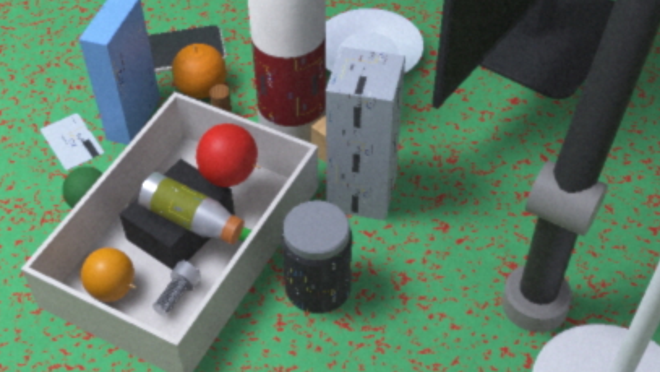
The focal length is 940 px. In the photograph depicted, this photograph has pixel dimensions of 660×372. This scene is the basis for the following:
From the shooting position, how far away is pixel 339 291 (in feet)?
3.323

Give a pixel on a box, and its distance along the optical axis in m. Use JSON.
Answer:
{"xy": [120, 67], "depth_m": 1.116}

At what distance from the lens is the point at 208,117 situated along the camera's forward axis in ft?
3.776

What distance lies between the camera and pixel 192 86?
121.3 centimetres

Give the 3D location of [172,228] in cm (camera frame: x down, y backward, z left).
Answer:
(4.7, -104.8, 17.7)

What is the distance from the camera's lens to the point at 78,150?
1.195 metres

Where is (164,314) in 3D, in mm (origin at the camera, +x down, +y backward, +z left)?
(140, -1018, 181)

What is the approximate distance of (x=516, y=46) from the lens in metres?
1.301

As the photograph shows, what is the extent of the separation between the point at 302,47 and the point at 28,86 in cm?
43.3

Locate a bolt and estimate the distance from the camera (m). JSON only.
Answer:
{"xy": [177, 286], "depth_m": 1.029}

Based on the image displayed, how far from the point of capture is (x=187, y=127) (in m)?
1.188

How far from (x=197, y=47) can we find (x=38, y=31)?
28.3 centimetres

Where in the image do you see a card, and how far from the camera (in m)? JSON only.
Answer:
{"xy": [72, 142], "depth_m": 1.204}

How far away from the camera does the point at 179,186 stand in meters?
1.038

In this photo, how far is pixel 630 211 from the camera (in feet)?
3.702
